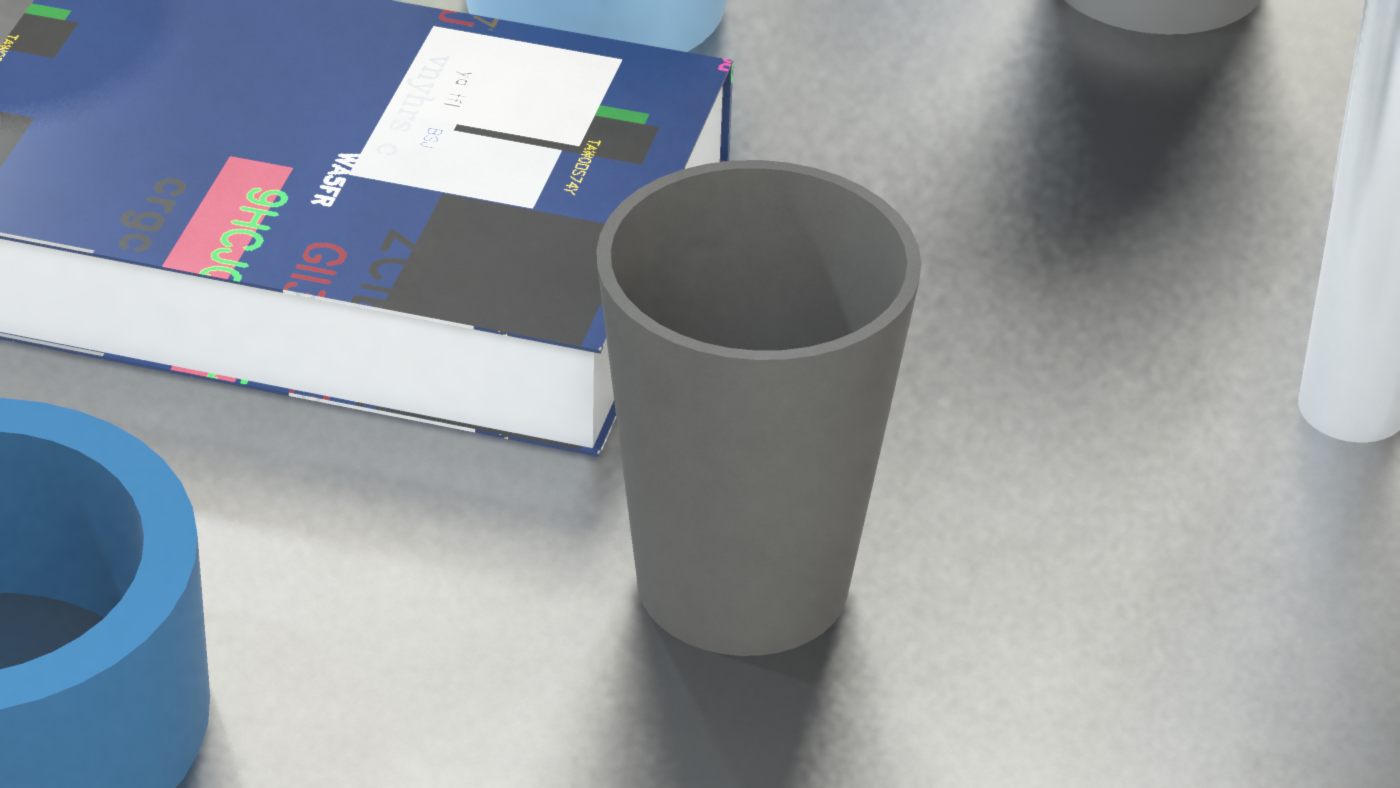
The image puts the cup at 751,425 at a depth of 770 millimeters.
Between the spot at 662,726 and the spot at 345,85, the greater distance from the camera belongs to the spot at 345,85.
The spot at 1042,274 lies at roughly 933 millimeters from the camera.
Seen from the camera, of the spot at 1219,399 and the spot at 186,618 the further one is the spot at 1219,399.
